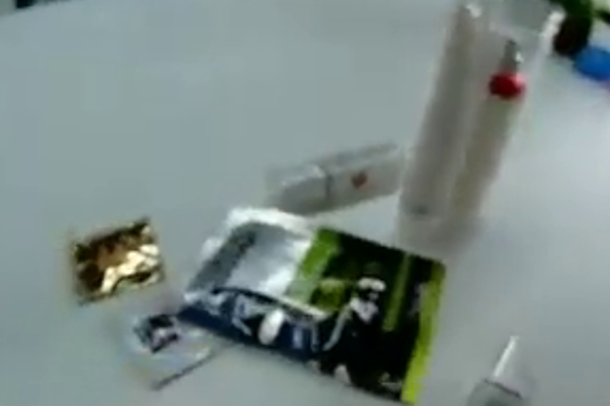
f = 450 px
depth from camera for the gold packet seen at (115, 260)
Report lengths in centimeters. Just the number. 27.0
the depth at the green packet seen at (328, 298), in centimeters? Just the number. 28.0
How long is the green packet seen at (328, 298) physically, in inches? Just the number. 6.1
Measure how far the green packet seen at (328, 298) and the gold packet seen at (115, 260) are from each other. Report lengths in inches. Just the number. 5.7
